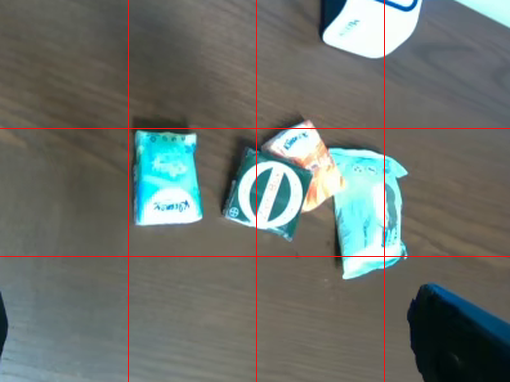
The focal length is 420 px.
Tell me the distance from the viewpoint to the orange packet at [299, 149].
approx. 38.8 cm

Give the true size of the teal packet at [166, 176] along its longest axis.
approx. 7.5 cm

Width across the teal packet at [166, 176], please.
approx. 5.1 cm

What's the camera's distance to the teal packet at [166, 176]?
approx. 33.1 cm

